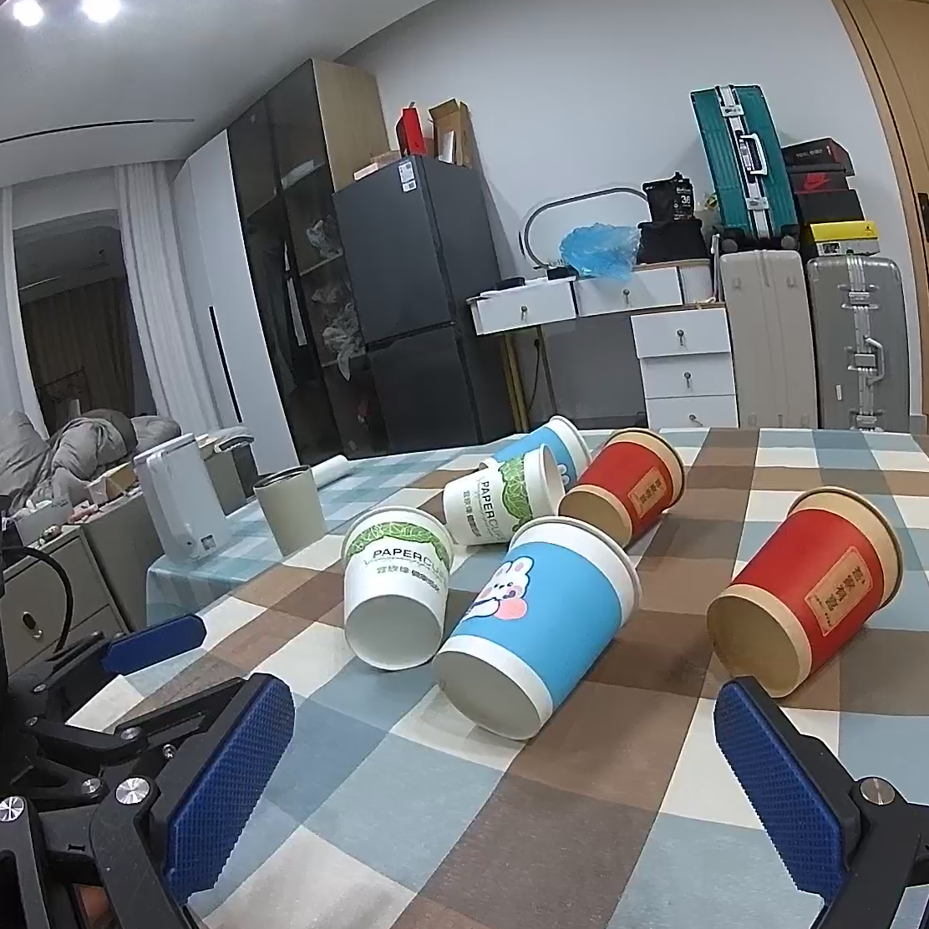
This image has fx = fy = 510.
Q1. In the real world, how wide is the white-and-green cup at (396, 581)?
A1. Approximately 61 millimetres

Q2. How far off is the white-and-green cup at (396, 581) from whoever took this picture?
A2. Approximately 271 millimetres

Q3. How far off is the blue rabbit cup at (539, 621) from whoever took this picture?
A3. Approximately 214 millimetres

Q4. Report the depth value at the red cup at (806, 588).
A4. Approximately 183 millimetres

